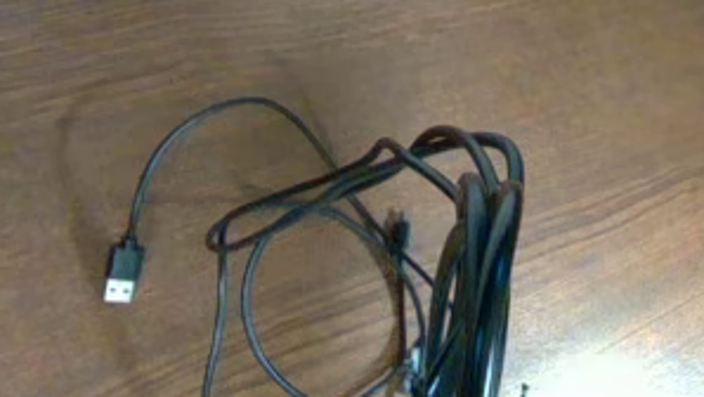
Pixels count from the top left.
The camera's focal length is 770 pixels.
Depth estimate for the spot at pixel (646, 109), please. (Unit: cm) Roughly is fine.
57 centimetres
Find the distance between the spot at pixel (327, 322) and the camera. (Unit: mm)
437 millimetres
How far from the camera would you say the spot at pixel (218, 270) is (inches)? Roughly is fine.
17 inches
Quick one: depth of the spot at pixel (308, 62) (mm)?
472 millimetres
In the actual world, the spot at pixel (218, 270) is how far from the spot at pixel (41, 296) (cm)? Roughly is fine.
8 centimetres
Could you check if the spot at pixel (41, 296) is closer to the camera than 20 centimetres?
Nope
